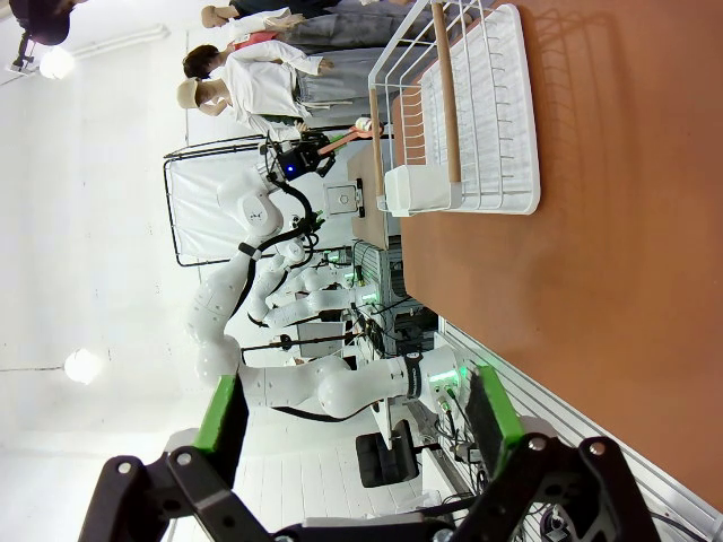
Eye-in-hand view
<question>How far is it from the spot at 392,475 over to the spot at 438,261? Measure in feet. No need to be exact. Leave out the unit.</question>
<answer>11</answer>
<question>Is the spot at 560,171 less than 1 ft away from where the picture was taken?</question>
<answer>no</answer>
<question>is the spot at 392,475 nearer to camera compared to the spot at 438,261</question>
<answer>no</answer>
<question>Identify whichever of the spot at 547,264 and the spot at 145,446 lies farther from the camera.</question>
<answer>spot at 145,446</answer>
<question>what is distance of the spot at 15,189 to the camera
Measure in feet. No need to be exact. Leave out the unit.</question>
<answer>10</answer>
